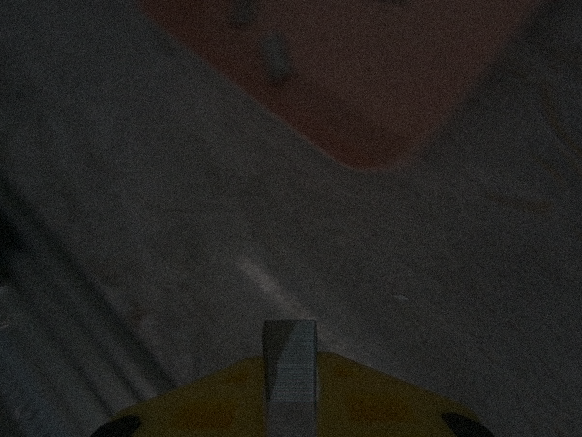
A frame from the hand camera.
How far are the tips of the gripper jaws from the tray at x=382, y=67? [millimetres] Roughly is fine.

151 mm

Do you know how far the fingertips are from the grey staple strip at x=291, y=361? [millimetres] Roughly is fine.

8 mm

